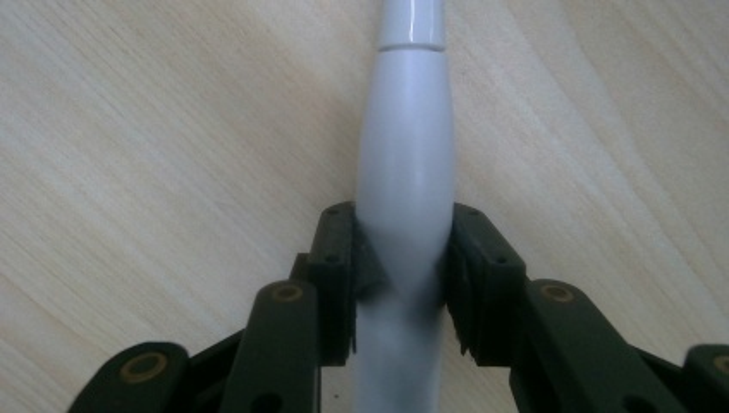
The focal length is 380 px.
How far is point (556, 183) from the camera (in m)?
0.113
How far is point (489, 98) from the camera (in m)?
0.108
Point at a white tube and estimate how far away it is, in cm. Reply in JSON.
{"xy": [406, 184], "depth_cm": 8.2}
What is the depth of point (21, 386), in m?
0.138
